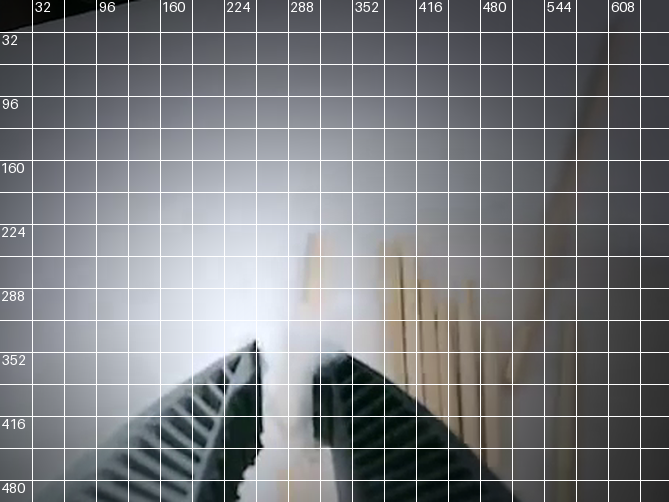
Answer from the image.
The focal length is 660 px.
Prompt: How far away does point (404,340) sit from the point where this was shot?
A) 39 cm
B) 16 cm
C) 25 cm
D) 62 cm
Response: C)

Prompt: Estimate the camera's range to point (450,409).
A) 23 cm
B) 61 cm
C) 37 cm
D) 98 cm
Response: A)

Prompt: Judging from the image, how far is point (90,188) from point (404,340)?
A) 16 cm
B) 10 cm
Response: A)

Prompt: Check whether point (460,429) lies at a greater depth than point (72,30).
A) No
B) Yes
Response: A)

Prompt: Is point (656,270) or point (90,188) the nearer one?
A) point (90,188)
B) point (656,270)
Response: B)

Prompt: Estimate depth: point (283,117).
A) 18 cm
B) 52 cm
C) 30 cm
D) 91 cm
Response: C)

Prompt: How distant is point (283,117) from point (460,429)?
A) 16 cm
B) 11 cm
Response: A)

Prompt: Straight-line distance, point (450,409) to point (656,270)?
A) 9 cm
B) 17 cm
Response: A)

